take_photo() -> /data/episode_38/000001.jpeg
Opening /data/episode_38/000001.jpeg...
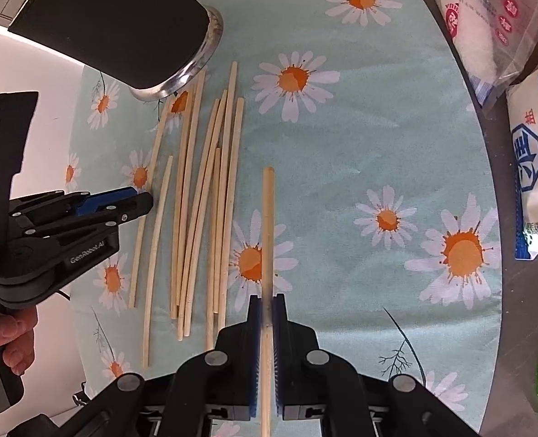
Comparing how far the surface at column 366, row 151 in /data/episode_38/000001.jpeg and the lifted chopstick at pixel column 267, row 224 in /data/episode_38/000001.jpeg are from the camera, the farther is the surface at column 366, row 151 in /data/episode_38/000001.jpeg.
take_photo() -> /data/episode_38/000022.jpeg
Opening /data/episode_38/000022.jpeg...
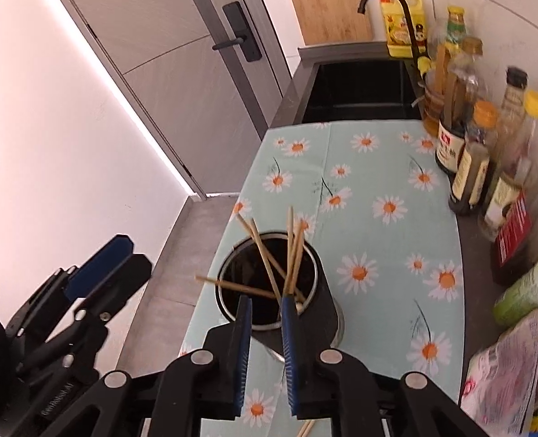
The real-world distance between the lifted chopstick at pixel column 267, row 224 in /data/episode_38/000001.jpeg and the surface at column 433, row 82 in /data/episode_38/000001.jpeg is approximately 14.3cm.
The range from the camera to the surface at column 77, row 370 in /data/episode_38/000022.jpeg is 8.8cm.
